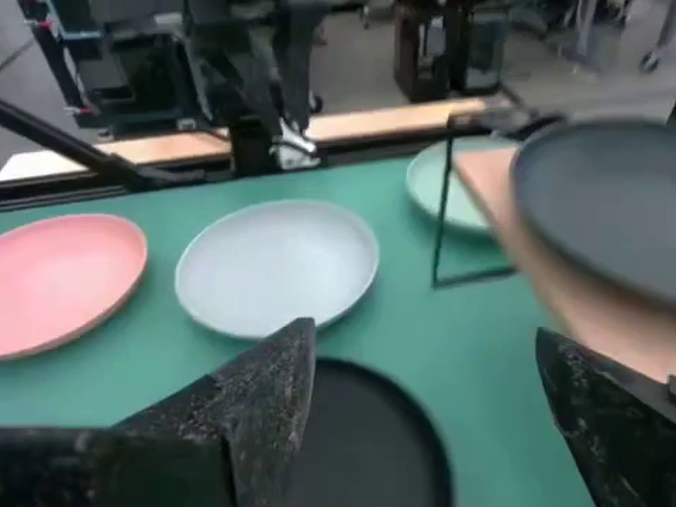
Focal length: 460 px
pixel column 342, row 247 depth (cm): 48.5
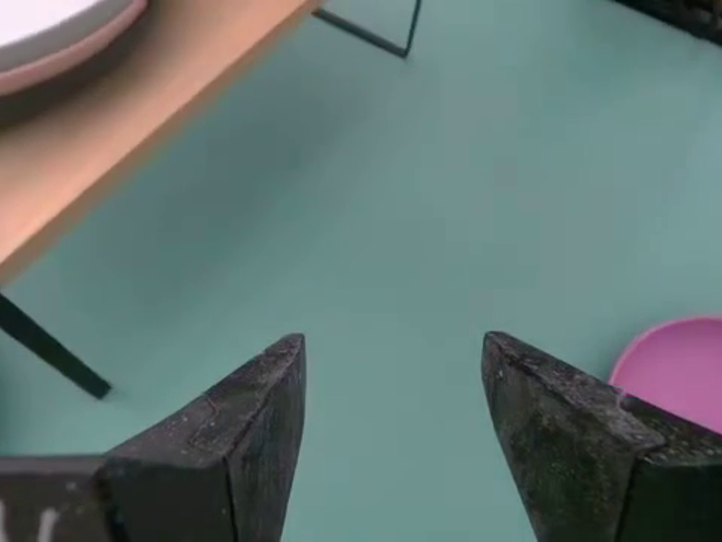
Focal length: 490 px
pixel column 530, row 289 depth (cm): 36.7
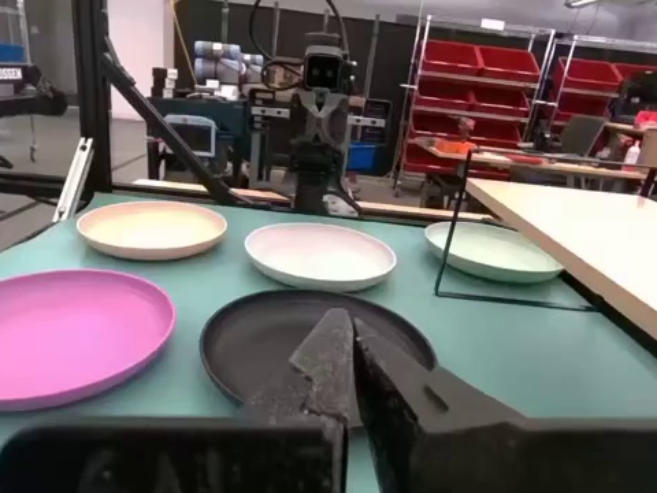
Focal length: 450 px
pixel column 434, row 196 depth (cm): 329.3
